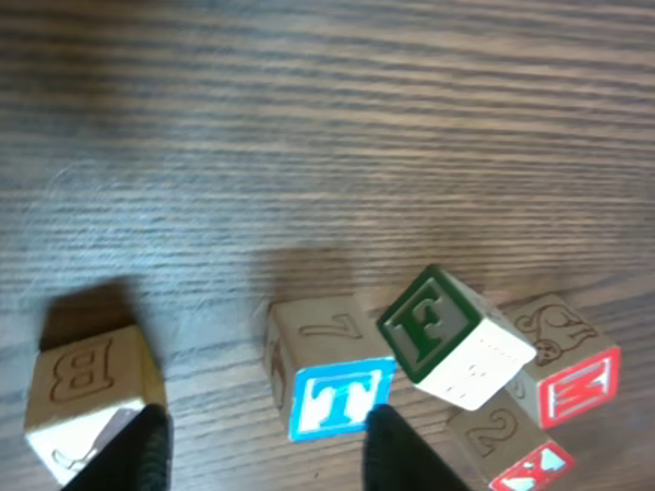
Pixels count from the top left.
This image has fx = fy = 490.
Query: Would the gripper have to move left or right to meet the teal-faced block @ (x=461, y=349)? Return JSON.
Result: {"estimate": "right"}
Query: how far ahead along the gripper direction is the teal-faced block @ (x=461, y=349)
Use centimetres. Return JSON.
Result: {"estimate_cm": 4}
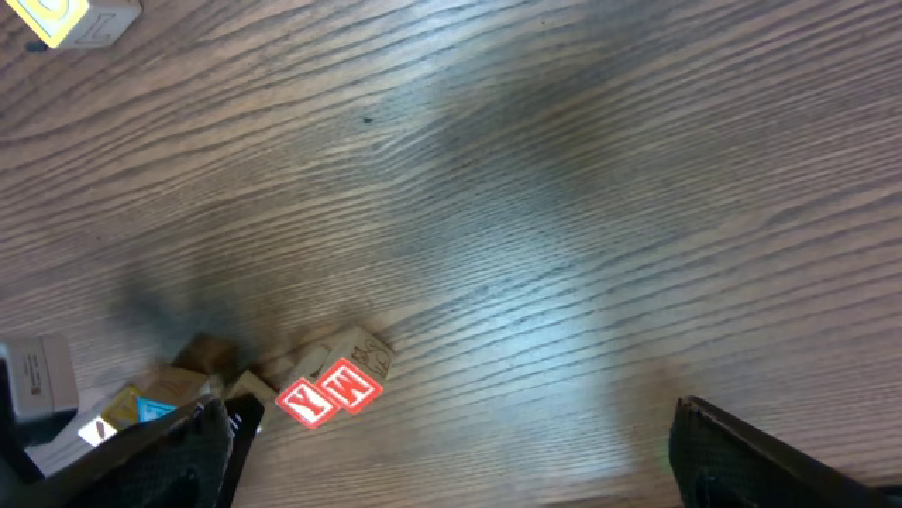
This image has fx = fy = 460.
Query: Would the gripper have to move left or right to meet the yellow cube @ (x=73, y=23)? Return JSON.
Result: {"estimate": "left"}
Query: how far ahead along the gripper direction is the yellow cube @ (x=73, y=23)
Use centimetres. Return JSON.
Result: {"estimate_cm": 13}
